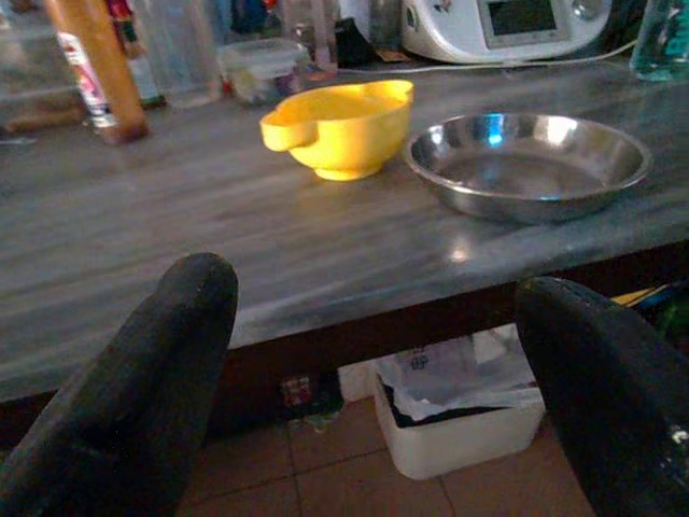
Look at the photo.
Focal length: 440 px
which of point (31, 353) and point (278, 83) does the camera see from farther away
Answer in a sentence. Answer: For point (31, 353) versus point (278, 83), the deeper object is point (278, 83).
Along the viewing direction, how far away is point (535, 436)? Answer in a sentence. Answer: The distance between the lens and point (535, 436) is 916 mm.
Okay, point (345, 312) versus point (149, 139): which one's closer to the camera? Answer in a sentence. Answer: Weighing point (345, 312) against point (149, 139) for camera distance, the nearer is point (345, 312).
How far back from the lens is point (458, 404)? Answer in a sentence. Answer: Point (458, 404) lies at roughly 711 mm from the camera.
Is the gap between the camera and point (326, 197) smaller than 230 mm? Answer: no
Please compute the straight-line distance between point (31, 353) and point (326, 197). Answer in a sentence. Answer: Point (31, 353) and point (326, 197) sit about 202 mm from each other.
